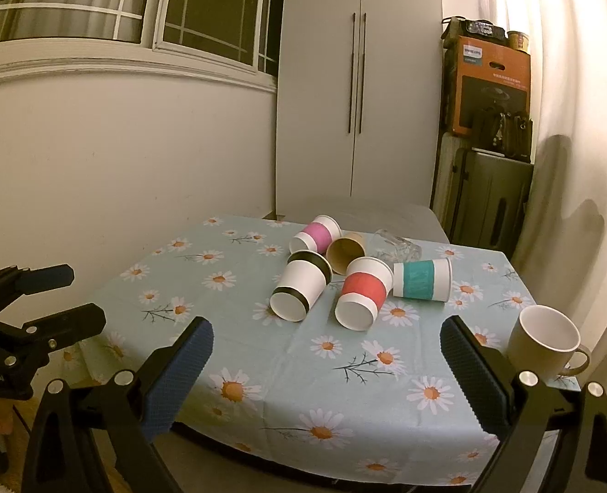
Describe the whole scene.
Several paper cups with coloured bands lie in a group on a table covered with a light blue daisy-print cloth, and a white mug stands near the right edge. Black gripper jaws are visible in the foreground. Behind the table are a tall pale wardrobe, a window, a suitcase with an orange box on top, and a light curtain.
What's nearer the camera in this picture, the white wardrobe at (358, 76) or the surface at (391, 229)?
the surface at (391, 229)
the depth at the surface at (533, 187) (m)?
0.870 meters
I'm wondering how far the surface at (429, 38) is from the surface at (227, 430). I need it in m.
1.887 meters
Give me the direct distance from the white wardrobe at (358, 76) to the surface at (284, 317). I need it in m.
1.541 meters
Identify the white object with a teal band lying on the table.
It is a paper cup lying on its side.
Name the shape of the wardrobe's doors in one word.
Rectangular
